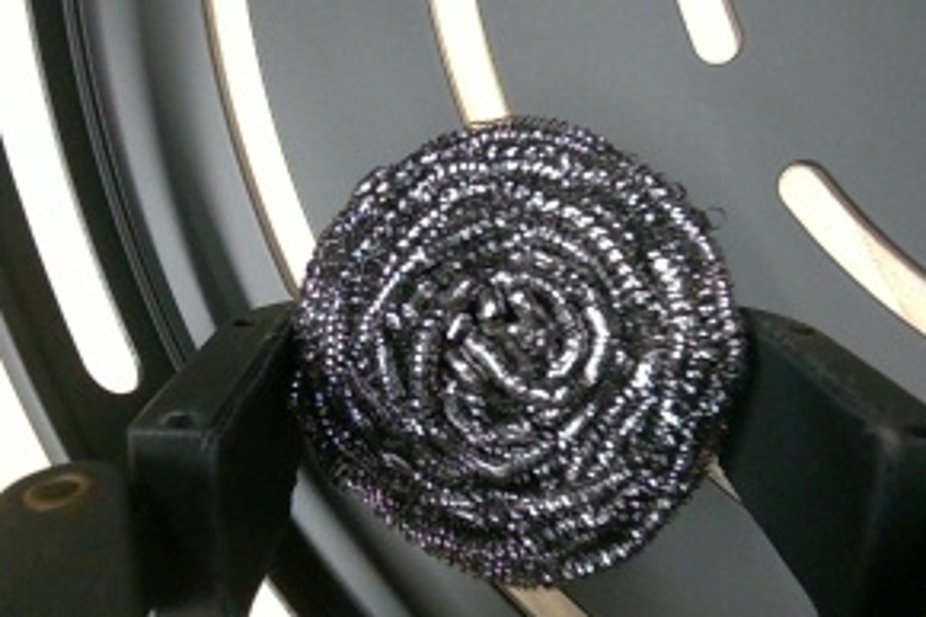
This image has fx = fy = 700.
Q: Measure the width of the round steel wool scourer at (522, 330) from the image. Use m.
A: About 0.048 m.
